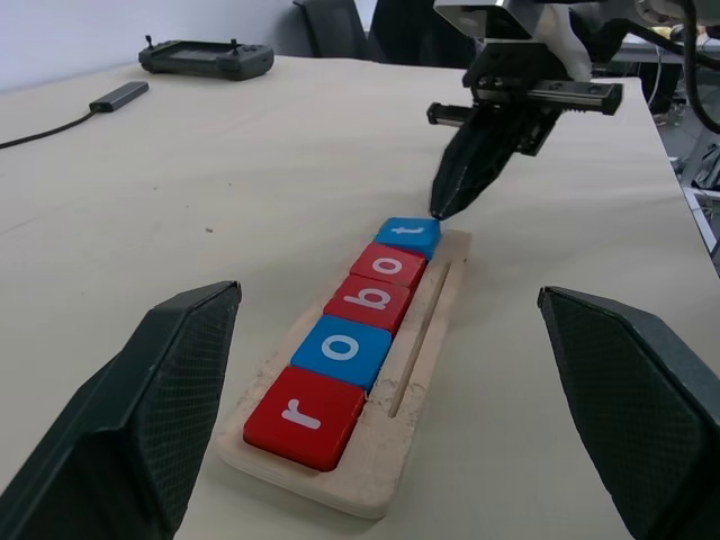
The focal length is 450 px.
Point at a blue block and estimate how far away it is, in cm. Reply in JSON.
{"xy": [341, 349], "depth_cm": 16.1}
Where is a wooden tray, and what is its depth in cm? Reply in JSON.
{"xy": [361, 488], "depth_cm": 12.5}
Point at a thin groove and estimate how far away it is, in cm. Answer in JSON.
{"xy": [413, 354], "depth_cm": 17.0}
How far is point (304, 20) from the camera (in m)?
0.928
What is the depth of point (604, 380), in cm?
7.6
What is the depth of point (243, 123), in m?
0.451
